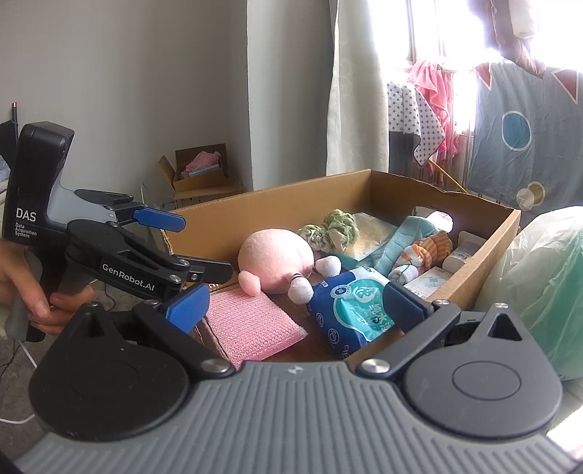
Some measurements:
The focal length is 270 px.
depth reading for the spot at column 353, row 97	35.5 inches
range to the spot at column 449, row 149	66.7 inches
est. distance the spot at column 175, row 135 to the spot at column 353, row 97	40.6 inches
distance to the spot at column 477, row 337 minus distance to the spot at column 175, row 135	-51.5 inches
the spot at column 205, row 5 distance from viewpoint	42.3 inches
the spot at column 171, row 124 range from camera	52.7 inches
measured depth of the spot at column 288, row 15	29.1 inches
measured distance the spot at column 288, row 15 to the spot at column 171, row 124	36.8 inches
